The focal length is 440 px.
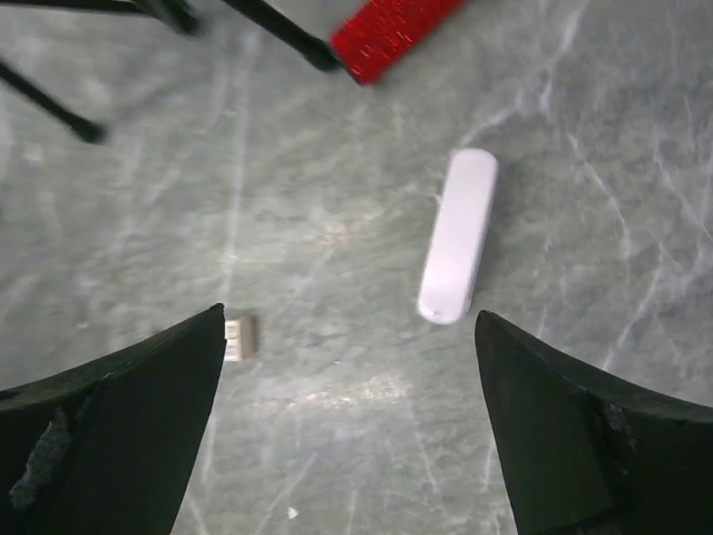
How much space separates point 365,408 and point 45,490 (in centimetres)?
26.6

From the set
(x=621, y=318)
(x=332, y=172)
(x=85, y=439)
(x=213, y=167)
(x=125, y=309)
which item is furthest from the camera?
(x=125, y=309)

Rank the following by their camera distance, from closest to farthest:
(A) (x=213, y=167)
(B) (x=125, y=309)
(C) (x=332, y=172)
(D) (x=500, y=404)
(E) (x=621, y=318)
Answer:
(D) (x=500, y=404)
(E) (x=621, y=318)
(C) (x=332, y=172)
(A) (x=213, y=167)
(B) (x=125, y=309)

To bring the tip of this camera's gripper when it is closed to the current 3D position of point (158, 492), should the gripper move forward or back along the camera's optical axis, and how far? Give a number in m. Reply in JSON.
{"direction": "back", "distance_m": 0.047}

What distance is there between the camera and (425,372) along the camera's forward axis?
1.004 feet

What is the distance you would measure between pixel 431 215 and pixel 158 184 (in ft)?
0.741

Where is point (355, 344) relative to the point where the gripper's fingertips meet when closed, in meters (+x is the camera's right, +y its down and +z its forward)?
(-0.001, 0.040, 0.170)

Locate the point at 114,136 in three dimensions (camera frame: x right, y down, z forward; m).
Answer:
(-0.213, -0.109, 0.370)

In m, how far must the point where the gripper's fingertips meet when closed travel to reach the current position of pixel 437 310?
0.112

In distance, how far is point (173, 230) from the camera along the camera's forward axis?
0.358 m

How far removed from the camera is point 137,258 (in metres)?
0.369

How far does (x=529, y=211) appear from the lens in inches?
11.12

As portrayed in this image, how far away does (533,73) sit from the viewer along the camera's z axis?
0.912ft

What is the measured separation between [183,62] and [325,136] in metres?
0.139

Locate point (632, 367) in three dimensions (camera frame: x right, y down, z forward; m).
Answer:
(0.166, 0.063, 0.270)

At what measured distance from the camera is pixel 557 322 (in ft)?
0.922

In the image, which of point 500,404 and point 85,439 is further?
point 500,404

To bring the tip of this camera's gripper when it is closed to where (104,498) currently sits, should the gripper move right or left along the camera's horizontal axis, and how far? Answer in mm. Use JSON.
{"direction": "left", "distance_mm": 43}

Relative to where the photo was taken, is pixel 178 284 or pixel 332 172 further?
pixel 178 284

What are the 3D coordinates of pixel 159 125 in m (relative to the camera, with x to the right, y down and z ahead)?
(-0.168, -0.114, 0.357)

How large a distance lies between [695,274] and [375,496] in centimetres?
25.8

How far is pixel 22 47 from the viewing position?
0.392m

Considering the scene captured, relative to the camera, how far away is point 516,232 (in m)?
0.285

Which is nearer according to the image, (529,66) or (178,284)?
(529,66)

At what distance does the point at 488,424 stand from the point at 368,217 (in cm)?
16.4

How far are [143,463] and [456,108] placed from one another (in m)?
0.270

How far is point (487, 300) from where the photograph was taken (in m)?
0.292
